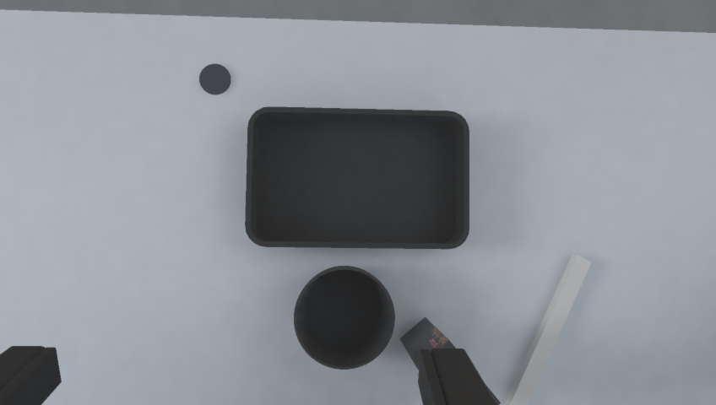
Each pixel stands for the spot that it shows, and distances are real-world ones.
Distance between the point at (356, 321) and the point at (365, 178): 99mm
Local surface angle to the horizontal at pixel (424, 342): 90 deg
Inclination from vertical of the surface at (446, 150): 90 deg
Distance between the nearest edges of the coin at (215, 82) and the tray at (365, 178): 33mm
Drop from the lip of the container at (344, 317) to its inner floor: 38mm
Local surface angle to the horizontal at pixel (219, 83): 0 deg
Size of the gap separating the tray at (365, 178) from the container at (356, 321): 11mm
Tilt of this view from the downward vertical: 4 deg
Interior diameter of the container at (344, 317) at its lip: 59mm
